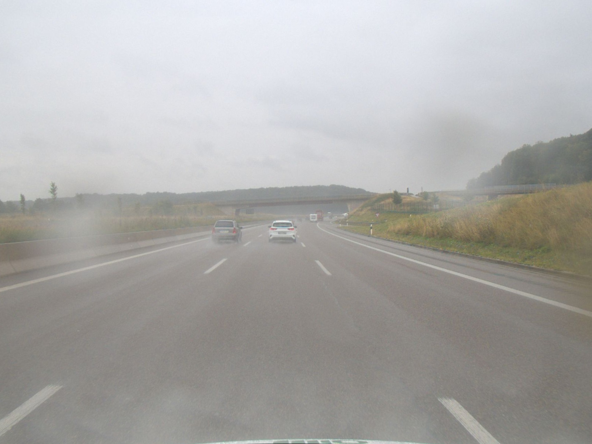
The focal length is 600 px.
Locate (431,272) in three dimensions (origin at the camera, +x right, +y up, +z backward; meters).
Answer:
(4.07, -1.44, -17.94)

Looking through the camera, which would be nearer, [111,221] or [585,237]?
[585,237]

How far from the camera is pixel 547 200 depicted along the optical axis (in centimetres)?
3228

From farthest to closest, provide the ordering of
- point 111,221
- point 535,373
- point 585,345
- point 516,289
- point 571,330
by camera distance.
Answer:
point 111,221, point 516,289, point 571,330, point 585,345, point 535,373

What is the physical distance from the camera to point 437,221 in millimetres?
44793

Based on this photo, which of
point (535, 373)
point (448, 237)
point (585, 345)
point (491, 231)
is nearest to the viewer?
point (535, 373)

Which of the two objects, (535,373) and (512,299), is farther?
(512,299)

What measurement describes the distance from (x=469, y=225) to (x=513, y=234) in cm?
818

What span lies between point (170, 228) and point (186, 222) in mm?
7515

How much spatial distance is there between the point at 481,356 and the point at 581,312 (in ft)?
13.8

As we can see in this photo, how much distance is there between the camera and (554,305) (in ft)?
36.0

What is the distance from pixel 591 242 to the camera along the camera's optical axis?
2317cm

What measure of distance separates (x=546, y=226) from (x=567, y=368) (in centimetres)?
2339

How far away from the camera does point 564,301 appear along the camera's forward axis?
11756mm

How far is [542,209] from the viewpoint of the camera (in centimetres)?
3135

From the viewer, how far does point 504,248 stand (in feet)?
100

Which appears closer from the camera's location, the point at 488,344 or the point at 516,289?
the point at 488,344

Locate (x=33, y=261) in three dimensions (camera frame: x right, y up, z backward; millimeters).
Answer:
(-7471, -1057, -16887)

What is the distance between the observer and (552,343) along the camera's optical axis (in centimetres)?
762

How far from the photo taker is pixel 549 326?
8778 millimetres

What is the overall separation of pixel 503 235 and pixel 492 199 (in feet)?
39.2

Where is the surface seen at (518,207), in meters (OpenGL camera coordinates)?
(12.76, 0.78, -34.36)

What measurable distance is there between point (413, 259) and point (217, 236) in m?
15.0
